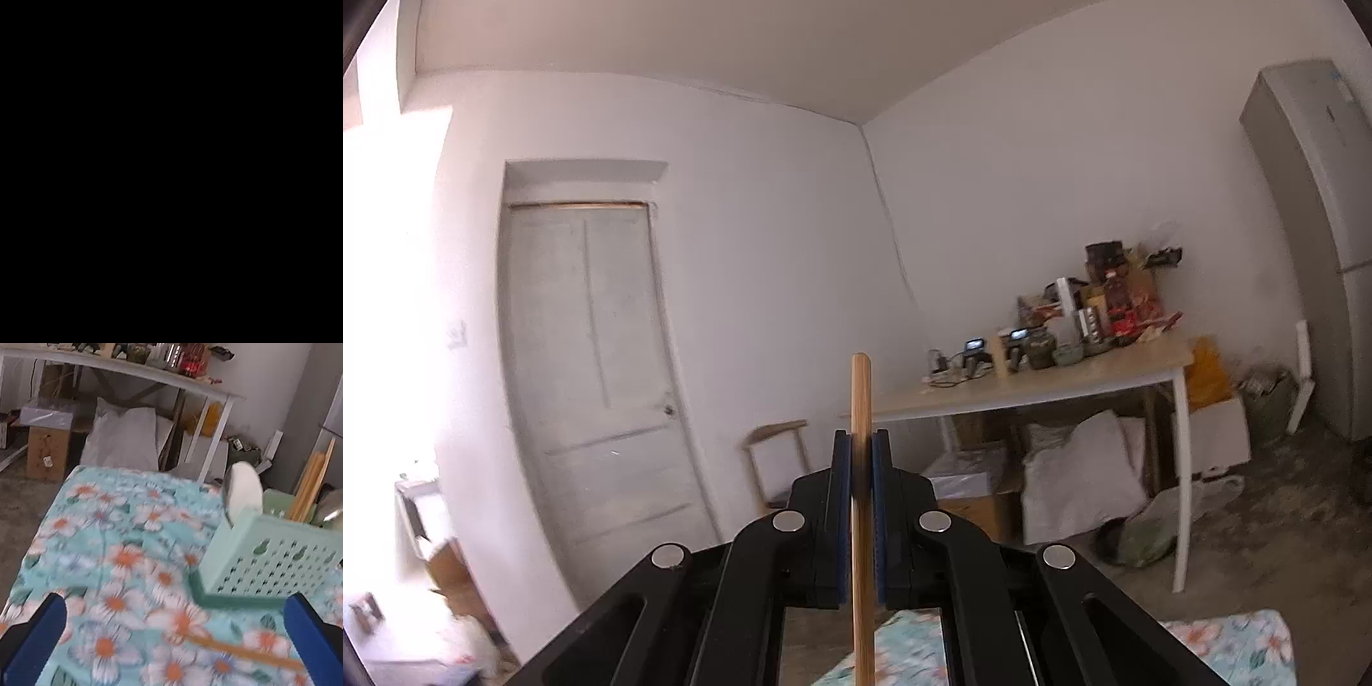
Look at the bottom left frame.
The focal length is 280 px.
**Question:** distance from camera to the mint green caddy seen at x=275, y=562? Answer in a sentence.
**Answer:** Measured from the camera, the mint green caddy seen at x=275, y=562 is 29.0 cm away.

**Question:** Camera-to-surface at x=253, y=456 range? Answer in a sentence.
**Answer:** Relative to the camera, the surface at x=253, y=456 sits at a depth of 222.1 cm.

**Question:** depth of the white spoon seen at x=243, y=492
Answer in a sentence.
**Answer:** Looking through the camera, the white spoon seen at x=243, y=492 is about 25.8 cm away.

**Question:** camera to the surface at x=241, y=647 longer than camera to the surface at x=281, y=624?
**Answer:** No.

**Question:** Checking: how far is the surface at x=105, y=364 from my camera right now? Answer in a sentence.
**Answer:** The surface at x=105, y=364 lies at roughly 101.9 cm from the camera.

